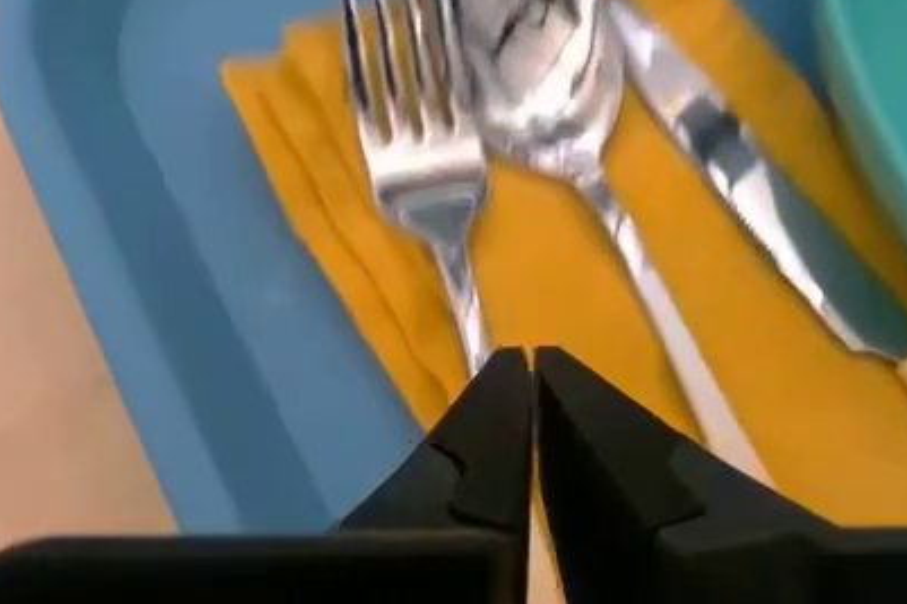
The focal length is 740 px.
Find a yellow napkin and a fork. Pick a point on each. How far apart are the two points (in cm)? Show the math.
Yellow napkin: pixel (858, 458), depth ≈ 14.5 cm
Fork: pixel (419, 141), depth ≈ 15.4 cm
Difference across the image ≈ 10.9 cm
Depth difference = 15.4 - 14.5 = 0.9 cm
Straight-line distance = √(difference across the image² + depth difference²) = √(10.9² + 0.9²) = 10.9 cm
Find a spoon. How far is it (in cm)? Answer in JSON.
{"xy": [541, 44], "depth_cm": 15.9}
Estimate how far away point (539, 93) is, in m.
0.159
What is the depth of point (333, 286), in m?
0.155
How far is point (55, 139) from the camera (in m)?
0.145
